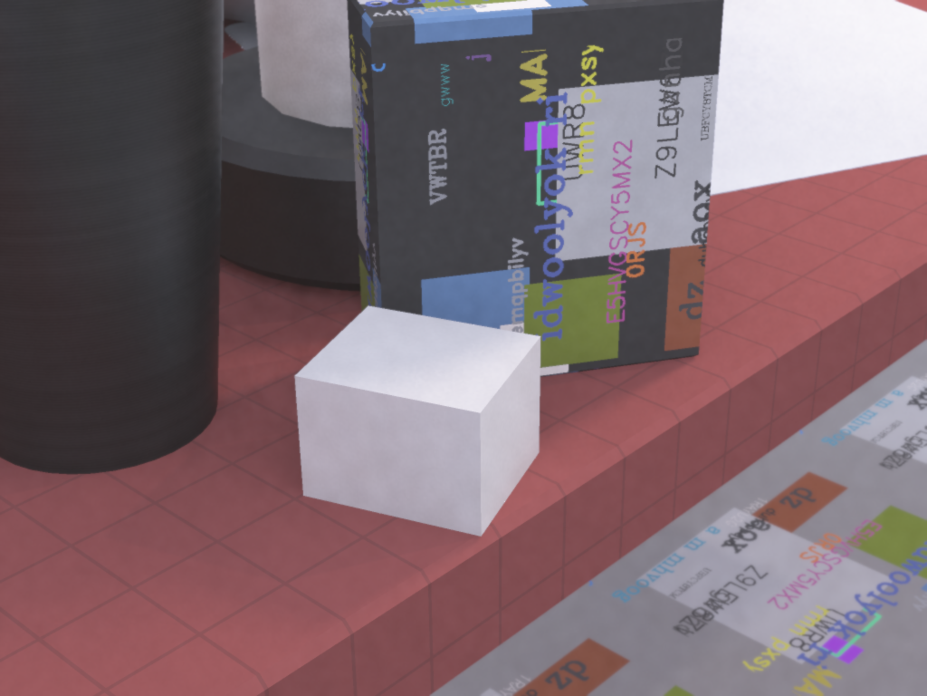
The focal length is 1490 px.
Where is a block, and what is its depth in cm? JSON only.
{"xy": [420, 418], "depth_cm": 27.2}
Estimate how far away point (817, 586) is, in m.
1.50
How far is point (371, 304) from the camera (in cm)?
32.7
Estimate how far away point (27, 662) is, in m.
0.25
